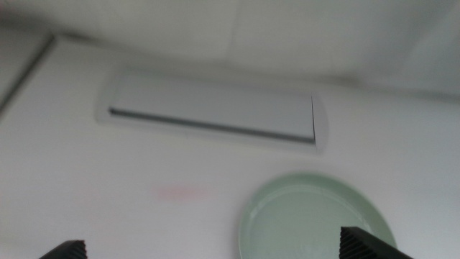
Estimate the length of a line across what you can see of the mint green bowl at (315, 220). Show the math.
Actual size ≈ 17.2 cm
Edge pixels: (241, 216), (382, 216)
Size in the image = 382 - 241 = 141 px
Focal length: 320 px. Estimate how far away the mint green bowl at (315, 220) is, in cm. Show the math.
Distance = focal length · actual size / size in the image = 320 · 17.2 / 141 = 39.0 cm
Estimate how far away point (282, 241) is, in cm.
37.0
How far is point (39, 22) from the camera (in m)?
0.551
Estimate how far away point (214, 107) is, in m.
0.488
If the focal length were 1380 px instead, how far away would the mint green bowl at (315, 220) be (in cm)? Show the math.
Distance = focal length · actual size / size in the image = 1380 · 17.2 / 141 = 168.3 cm
